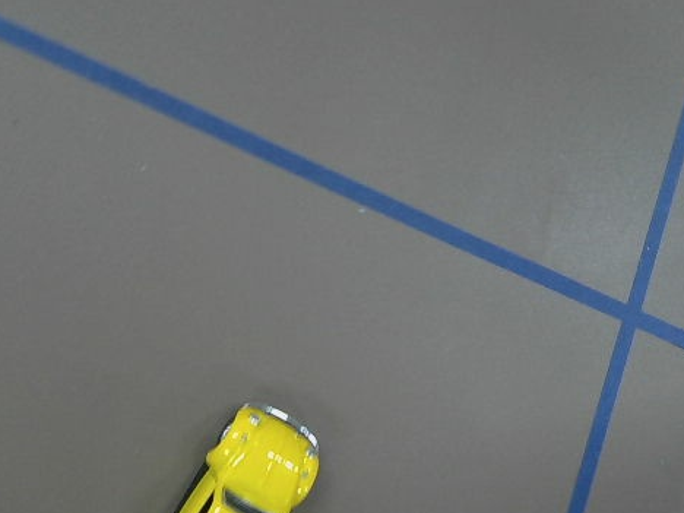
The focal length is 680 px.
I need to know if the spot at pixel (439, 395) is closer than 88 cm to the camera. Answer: Yep
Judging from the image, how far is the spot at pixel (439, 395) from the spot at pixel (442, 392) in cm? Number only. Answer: 0.2
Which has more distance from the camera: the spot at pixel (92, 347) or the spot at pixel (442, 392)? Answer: spot at pixel (442, 392)
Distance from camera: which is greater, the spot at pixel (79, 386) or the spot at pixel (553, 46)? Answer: spot at pixel (553, 46)
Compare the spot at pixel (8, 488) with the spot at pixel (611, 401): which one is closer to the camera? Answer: spot at pixel (8, 488)
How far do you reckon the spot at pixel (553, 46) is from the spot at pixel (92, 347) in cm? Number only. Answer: 29.9
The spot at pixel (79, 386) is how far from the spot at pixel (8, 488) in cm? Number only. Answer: 5.4
